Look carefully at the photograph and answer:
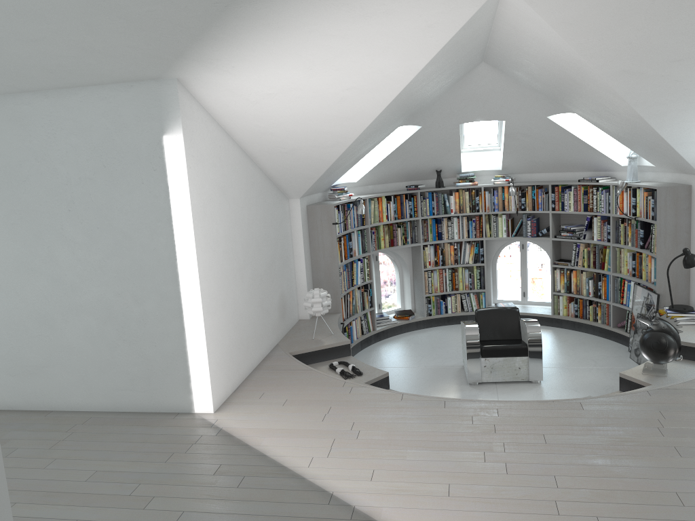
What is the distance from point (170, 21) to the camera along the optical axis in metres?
3.75

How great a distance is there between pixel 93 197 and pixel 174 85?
1108 mm

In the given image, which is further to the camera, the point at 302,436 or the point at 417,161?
the point at 417,161

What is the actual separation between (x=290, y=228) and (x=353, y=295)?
1457 millimetres

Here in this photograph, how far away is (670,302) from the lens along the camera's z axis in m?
6.77

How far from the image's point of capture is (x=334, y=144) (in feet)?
18.3

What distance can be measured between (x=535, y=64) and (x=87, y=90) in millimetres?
3670

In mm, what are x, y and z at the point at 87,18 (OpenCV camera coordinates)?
(-1608, -1387, 3726)

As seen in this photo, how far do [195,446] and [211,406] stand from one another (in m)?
0.54

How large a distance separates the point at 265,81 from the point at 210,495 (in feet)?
9.35

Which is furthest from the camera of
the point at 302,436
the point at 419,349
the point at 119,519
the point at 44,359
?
the point at 419,349

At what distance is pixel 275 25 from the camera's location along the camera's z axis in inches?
149

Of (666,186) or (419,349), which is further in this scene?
(419,349)

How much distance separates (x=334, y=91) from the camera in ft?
15.1

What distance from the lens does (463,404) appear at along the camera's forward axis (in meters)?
4.64

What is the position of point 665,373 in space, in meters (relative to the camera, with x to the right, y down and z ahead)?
(2.80, 1.16, 5.31)

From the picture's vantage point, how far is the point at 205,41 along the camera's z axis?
3.96 metres

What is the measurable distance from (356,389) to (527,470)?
5.77 feet

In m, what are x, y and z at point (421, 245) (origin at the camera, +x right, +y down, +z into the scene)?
(1.08, 0.04, 8.72)

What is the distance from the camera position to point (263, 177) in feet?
20.4

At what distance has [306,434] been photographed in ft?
14.2

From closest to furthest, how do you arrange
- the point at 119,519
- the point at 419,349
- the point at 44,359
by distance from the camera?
the point at 119,519 → the point at 44,359 → the point at 419,349

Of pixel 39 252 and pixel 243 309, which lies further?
pixel 243 309
